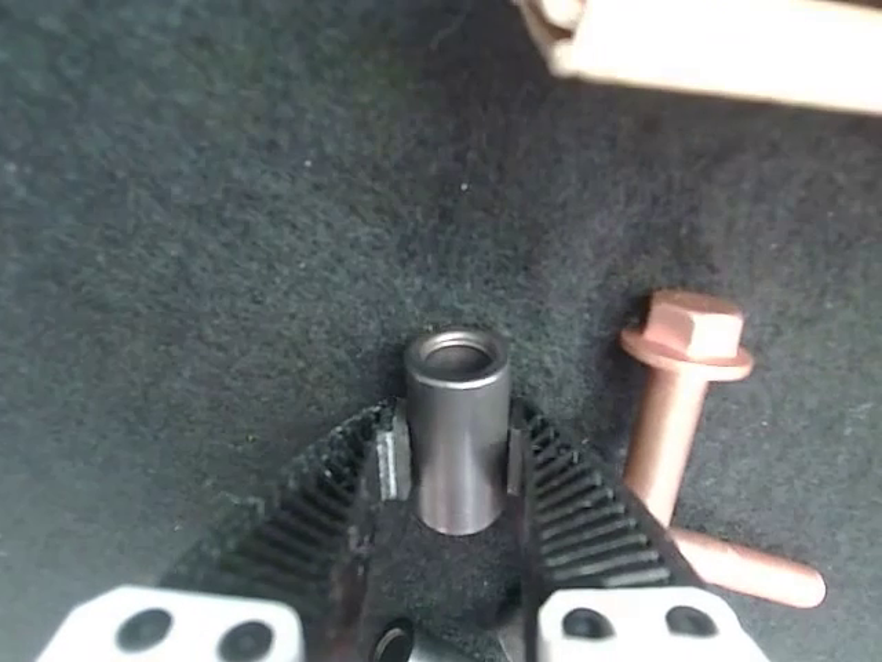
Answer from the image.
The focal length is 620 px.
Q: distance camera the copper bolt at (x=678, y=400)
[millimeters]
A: Roughly 108 mm.
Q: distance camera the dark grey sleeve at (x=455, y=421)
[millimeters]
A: Roughly 107 mm.
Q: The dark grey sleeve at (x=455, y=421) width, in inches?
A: Roughly 0.7 in.
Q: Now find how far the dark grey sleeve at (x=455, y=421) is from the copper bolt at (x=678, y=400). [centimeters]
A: Roughly 3.9 cm.
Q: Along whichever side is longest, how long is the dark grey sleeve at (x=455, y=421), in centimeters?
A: Roughly 4.0 cm.
